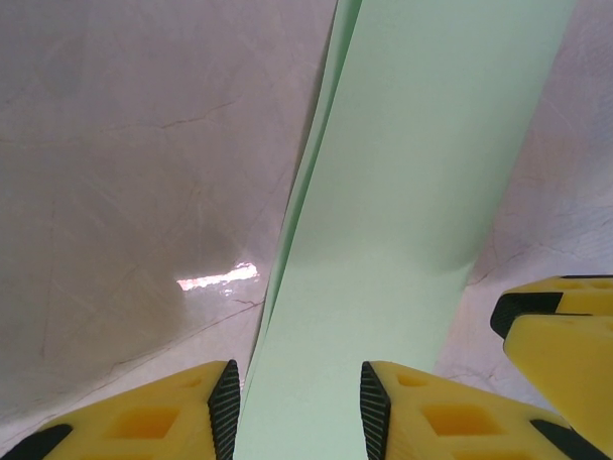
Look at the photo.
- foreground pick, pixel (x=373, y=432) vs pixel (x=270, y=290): pixel (x=373, y=432)
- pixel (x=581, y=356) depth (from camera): 11.3 cm
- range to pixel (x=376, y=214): 12.8 cm
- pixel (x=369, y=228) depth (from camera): 12.8 cm
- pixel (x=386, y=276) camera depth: 14.3 cm
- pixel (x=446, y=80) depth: 12.4 cm
